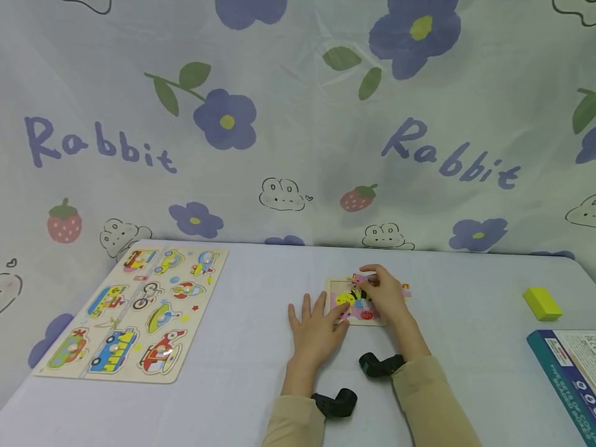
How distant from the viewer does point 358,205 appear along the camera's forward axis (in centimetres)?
57.3

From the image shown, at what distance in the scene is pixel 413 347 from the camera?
400 millimetres

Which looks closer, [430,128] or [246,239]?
[430,128]

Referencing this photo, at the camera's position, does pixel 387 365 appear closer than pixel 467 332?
Yes

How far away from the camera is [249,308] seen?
1.777 feet

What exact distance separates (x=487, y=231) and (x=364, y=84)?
414 mm

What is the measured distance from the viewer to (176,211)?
25.22 inches

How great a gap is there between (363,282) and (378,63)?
15.43 inches

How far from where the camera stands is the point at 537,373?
42.4cm

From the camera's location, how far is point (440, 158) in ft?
1.535

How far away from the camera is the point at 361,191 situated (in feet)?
1.782

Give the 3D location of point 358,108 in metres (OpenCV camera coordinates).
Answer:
(0.089, -0.187, 0.415)

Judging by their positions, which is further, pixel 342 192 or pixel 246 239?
pixel 246 239

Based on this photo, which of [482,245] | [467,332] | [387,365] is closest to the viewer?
[387,365]

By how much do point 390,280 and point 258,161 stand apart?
32.7 cm

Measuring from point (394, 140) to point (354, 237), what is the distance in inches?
10.61

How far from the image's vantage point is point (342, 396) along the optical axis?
0.393 m

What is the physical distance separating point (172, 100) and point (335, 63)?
0.255 metres

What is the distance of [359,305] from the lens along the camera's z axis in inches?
20.80

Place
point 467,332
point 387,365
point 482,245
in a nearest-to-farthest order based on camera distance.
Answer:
point 387,365, point 467,332, point 482,245

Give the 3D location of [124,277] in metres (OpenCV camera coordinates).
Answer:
(-0.349, 0.122, 0.610)

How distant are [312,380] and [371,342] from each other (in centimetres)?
12.0

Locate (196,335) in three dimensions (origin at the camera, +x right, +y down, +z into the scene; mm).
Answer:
(-172, 211, 504)
